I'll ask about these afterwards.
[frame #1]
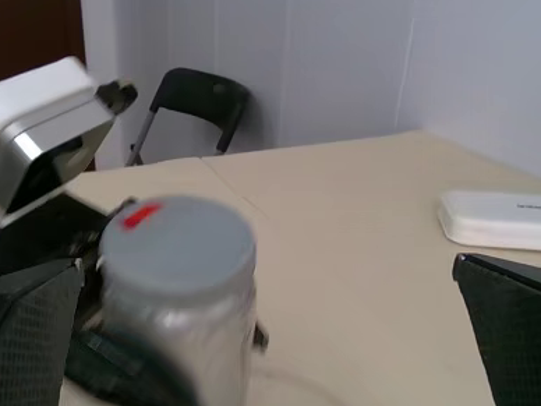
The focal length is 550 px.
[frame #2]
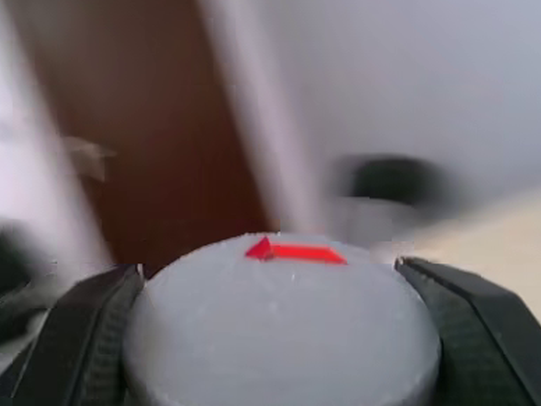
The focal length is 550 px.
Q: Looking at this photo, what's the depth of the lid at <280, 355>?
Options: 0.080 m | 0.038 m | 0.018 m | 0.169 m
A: 0.080 m
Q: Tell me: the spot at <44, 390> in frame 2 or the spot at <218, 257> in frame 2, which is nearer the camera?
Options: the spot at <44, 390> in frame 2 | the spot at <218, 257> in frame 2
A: the spot at <44, 390> in frame 2
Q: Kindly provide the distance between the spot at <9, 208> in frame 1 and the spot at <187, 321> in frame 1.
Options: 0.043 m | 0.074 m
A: 0.074 m
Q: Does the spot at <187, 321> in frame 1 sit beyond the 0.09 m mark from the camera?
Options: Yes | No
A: Yes
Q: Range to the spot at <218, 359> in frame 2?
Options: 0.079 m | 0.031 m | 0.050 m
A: 0.079 m
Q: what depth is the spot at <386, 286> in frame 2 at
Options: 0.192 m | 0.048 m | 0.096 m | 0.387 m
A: 0.096 m
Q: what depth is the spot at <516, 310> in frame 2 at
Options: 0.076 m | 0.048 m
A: 0.076 m
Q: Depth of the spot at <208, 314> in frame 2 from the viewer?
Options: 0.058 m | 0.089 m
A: 0.089 m
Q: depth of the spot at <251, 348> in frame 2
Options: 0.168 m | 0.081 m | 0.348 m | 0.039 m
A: 0.081 m
